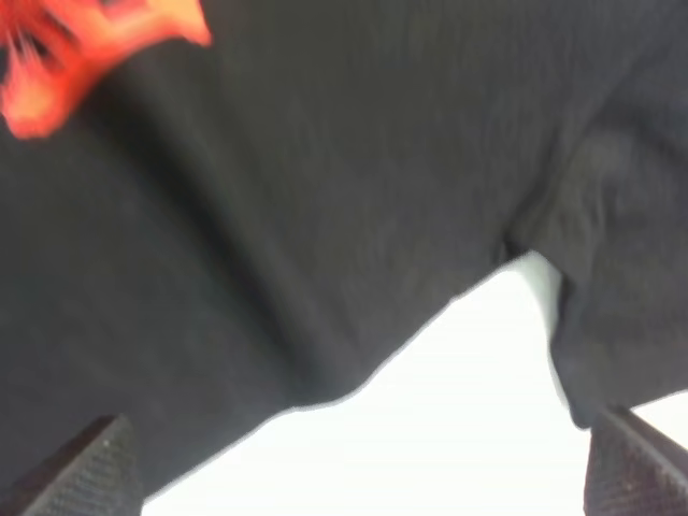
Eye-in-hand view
Comparing the spot at pixel column 23, row 120 with the spot at pixel column 319, row 363, the object at greater depth is the spot at pixel column 319, row 363.
Taking depth into account, the spot at pixel column 254, row 143 and the spot at pixel column 434, row 263 are 6.4 cm apart.
The distance separating the spot at pixel column 203, row 256 and the spot at pixel column 160, row 407 is roughly 4.8 cm.
The 3D distance between the spot at pixel column 319, row 363 and the spot at pixel column 23, row 120 comes to 10.4 cm.
The range from the camera to the spot at pixel column 203, row 256 is 18.1 cm.
